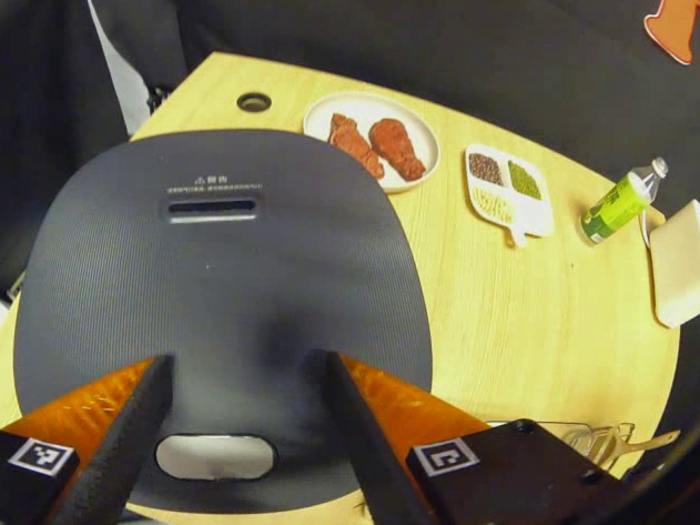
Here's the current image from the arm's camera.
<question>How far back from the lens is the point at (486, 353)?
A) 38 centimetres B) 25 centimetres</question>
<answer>A</answer>
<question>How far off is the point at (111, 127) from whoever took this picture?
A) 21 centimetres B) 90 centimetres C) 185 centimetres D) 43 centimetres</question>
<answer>B</answer>
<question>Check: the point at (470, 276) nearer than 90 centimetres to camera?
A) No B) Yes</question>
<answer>B</answer>
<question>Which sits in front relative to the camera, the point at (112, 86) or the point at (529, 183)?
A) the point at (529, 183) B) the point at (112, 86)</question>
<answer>A</answer>
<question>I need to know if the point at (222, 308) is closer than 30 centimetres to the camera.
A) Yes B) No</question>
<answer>A</answer>
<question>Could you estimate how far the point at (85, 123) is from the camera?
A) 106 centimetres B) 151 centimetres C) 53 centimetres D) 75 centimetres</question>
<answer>D</answer>
